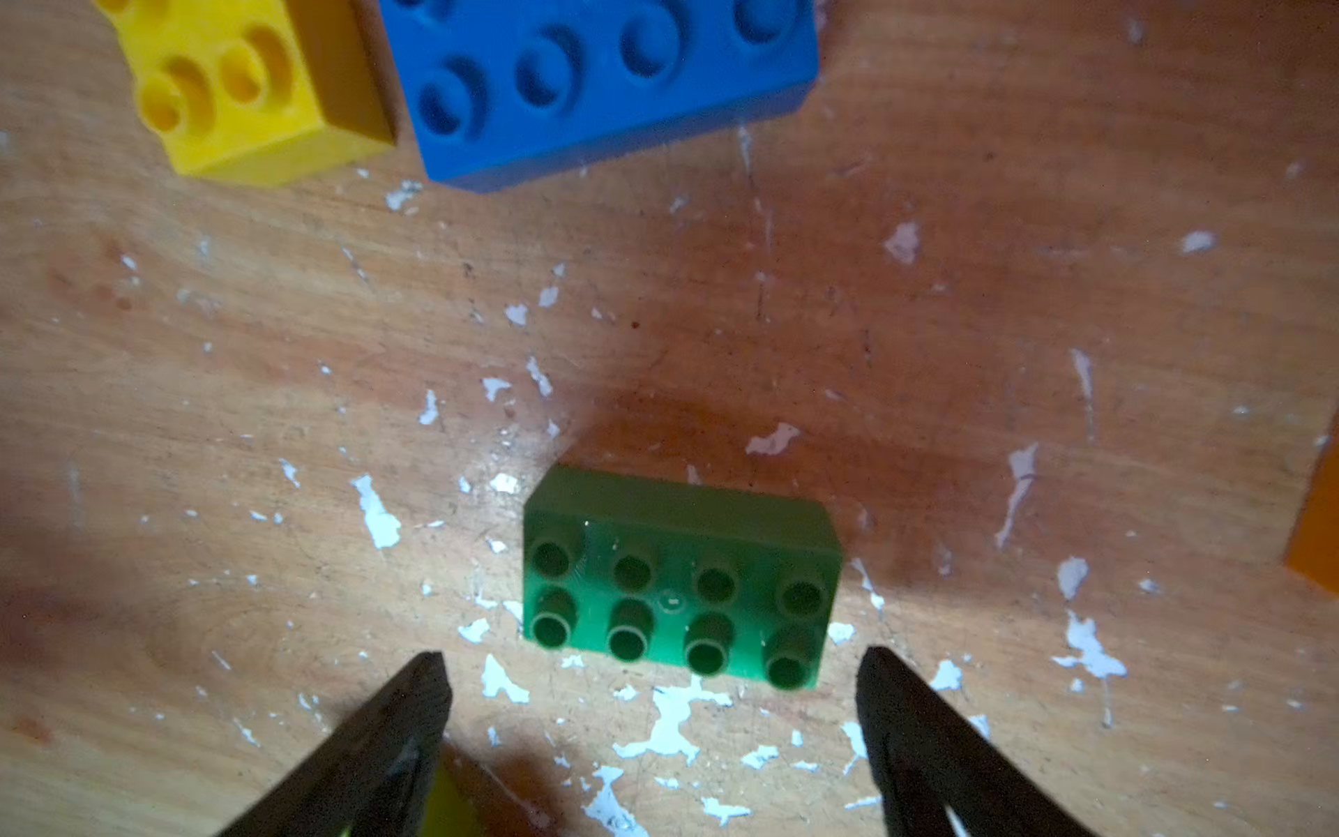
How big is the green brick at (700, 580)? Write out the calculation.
True size ≈ 5.9 cm
Edges: (525, 556), (832, 599)
Apparent size = sqrt((832 - 525)^2 + (599 - 556)^2) = 310 px
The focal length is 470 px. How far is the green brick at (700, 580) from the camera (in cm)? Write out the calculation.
Distance = focal length * true size / apparent size = 470 * 5.9 / 310 = 8.9 cm
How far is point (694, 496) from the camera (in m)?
0.104
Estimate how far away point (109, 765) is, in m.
0.169
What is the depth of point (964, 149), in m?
0.086
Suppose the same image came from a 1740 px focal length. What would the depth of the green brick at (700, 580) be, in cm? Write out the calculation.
Distance = focal length * true size / apparent size = 1740 * 5.9 / 310 = 33.1 cm
